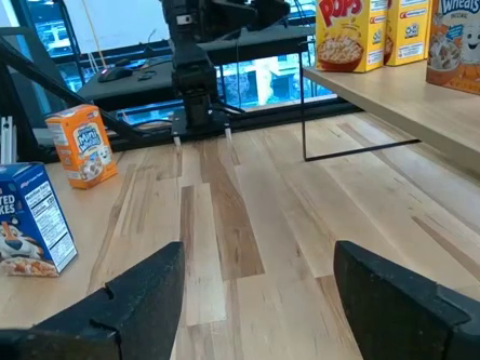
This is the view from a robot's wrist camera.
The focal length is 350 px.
Question: Moving forward 0.38 m, would the gripper's fingertips go farther than the blue box at <9, 195>? Return a boolean.
Answer: True

Question: The yellow box at <349, 20> is the goal: which vertical direction on screen gets the blue box at <9, 195> there?
Answer: Up.

Question: In this view, are the fingertips located to the left of the blue box at <9, 195>? Return a boolean.
Answer: False

Question: Is the gripper to the right or left of the yellow box at <349, 20> in the image?
Answer: Left.

